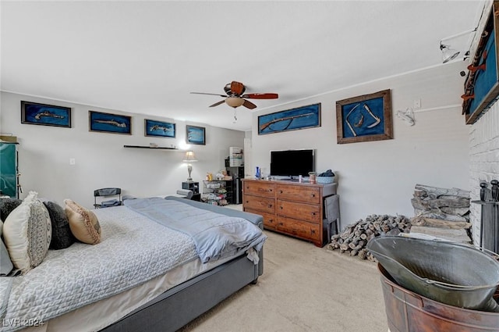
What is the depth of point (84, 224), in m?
1.521
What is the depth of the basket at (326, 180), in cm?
331.8
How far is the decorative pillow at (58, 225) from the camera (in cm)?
148.4
